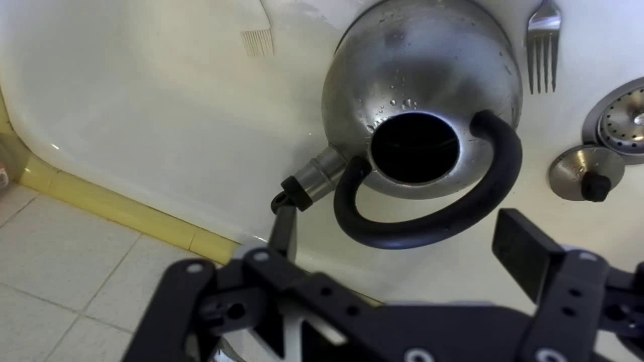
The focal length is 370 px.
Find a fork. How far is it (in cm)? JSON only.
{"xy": [545, 50], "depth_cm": 34.9}
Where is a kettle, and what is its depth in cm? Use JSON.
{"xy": [427, 66], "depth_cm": 28.6}
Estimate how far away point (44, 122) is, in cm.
35.9
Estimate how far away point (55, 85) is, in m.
0.361
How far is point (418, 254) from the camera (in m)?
0.490
